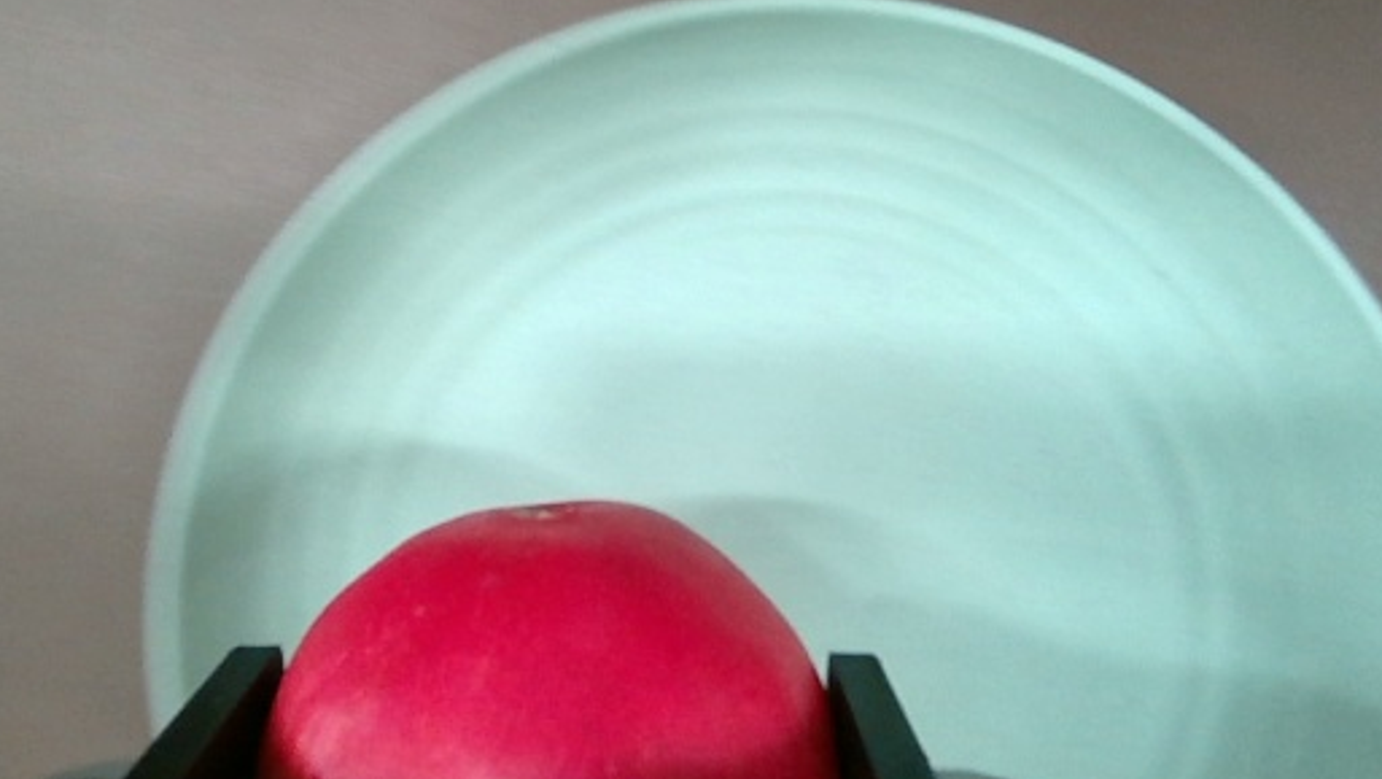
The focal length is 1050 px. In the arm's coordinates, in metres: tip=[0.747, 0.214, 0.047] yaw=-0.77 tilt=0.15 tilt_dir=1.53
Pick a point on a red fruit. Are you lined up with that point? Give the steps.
Red fruit: pixel (550, 734)
Spot straight below the gripper: (563, 685)
Offset right in the picture: about 0.006 m
Offset up in the picture: about 0.011 m (measured parallel to the ground, though from here the point appears below the landing spot)
Picture right, in the arm's axes = (cos(yaw), sin(yaw)) = (cos(-0.77), sin(-0.77)) = (0.718, -0.696)
Picture up, in the arm's axes = (-sin(yaw), cos(yaw)) = (0.696, 0.718)
Move = offset right * picture right + offset up * picture up = 0.006 * (0.718, -0.696) + 0.011 * (0.696, 0.718) = (0.012, 0.004) m
Target = tip + move = (0.747, 0.214) + (0.012, 0.004) = (0.759, 0.218) m
Length of the move = sqrt(0.012^2 + 0.004^2) = 0.013 m
Lined up (within 0.02 m)? 0.013 < 0.02, so yes
